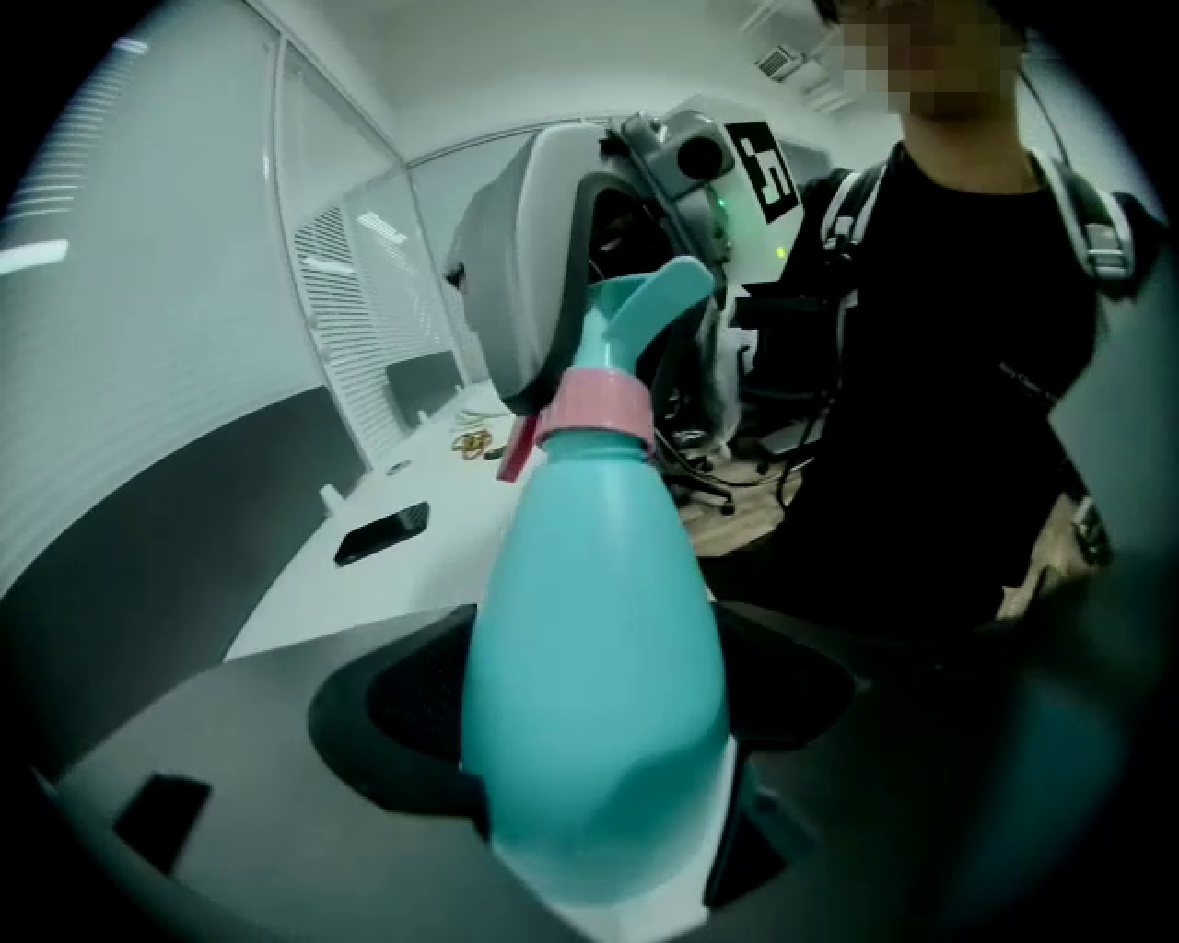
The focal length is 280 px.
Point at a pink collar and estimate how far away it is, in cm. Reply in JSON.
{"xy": [597, 404], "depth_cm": 6.7}
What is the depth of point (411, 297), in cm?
106.2
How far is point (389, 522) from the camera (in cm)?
35.7
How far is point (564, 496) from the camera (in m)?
0.066
